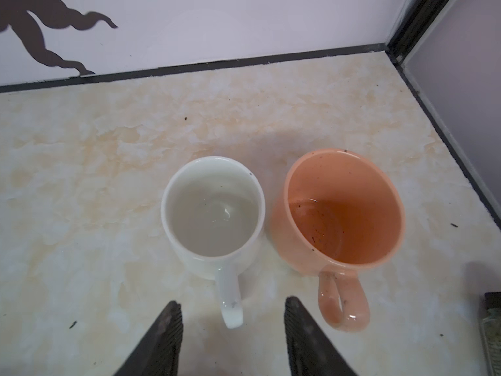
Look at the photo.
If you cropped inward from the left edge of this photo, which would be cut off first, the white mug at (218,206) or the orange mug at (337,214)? The white mug
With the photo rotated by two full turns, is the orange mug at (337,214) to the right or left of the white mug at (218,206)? Right
